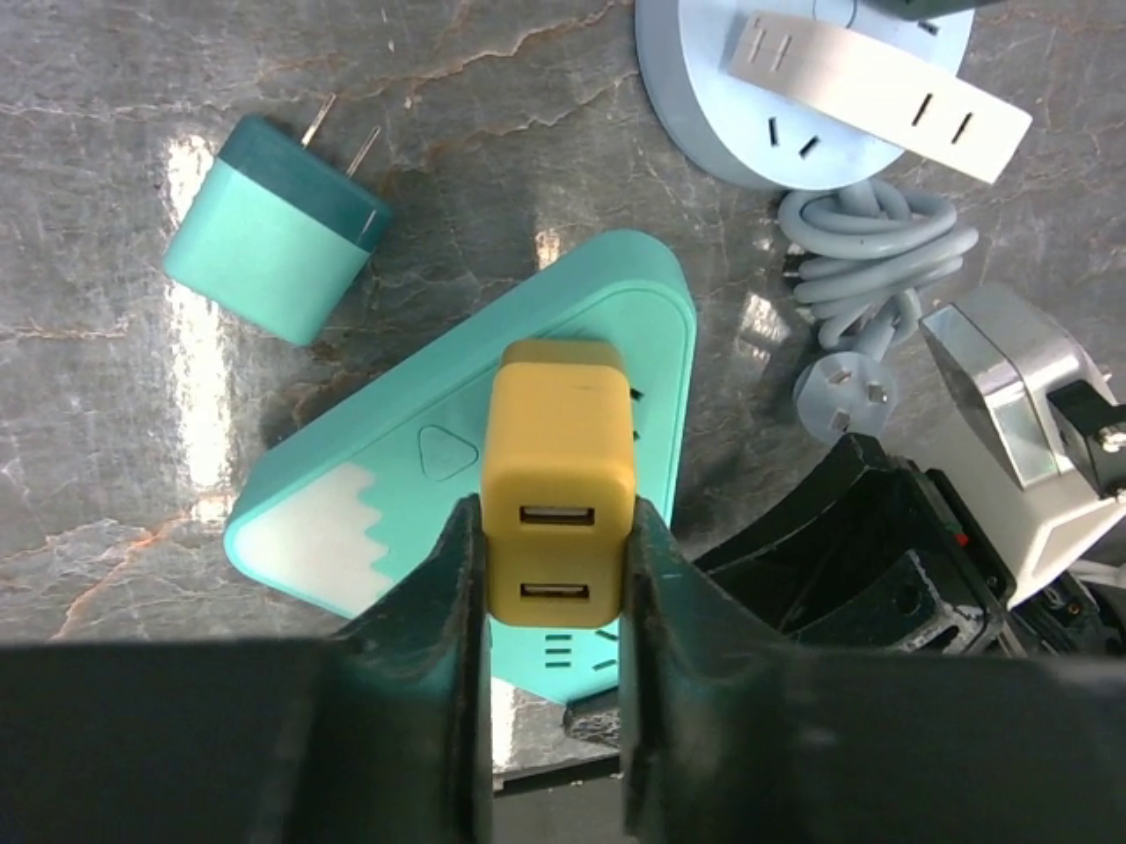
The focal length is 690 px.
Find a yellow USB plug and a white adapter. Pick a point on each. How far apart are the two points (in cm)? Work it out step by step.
Yellow USB plug: at (556, 473), depth ~ 11.5 cm
White adapter: at (866, 83), depth ~ 14.5 cm
Gap across the image ~ 10.3 cm
Depth gap = 14.5 - 11.5 = 3.0 cm
Straight-line distance = sqrt(gap across the image**2 + depth gap**2) = sqrt(10.3**2 + 3.0**2) = 10.7 cm
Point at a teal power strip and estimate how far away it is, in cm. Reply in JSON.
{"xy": [342, 509], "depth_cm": 16.8}
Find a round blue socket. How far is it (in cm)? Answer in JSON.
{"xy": [745, 132], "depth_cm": 19.7}
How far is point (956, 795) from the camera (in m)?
0.030
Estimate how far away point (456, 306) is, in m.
0.218
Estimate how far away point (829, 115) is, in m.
0.150
